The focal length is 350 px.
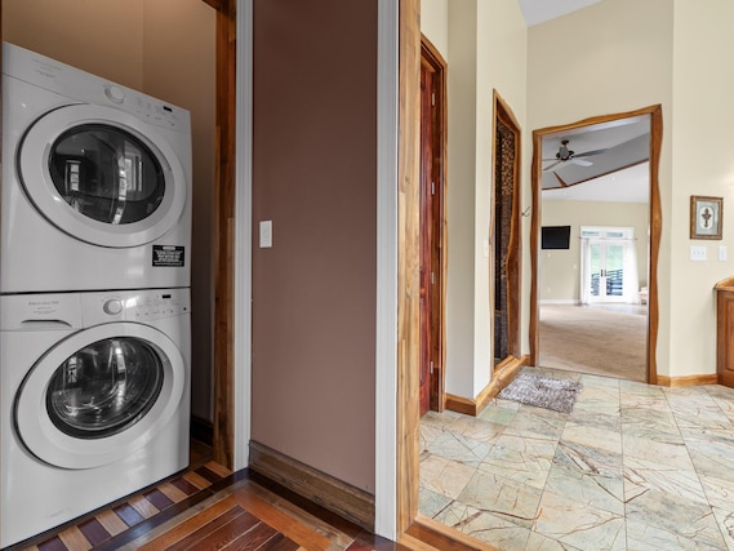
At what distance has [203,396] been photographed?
197cm

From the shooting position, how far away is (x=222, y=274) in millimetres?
1656

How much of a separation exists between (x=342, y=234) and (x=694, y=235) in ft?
10.8

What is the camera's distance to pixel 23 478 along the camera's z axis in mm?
1189

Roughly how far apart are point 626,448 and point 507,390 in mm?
932

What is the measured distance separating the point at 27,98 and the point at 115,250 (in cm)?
54

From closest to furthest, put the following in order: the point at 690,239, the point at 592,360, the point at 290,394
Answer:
1. the point at 290,394
2. the point at 690,239
3. the point at 592,360

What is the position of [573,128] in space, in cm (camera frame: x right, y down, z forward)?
(194, -138, 331)

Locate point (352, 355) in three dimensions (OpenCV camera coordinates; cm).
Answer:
(-5, 30, 133)

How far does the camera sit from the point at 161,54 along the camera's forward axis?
2119 mm

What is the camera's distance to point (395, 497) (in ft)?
4.03

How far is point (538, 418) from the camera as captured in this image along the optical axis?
2.28m

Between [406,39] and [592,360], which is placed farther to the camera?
[592,360]

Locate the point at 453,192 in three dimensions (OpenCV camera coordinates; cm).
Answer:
(60, -57, 244)

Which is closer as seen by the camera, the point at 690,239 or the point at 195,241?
the point at 195,241

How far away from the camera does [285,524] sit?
132cm

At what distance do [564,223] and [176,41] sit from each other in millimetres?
10108

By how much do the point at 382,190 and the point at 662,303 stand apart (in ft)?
9.96

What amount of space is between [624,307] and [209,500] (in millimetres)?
10434

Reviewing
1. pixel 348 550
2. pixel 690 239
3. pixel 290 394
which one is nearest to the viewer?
pixel 348 550

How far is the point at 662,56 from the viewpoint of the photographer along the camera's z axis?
2.94 meters

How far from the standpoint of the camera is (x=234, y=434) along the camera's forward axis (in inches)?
65.2

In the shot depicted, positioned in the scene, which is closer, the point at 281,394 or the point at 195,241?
the point at 281,394
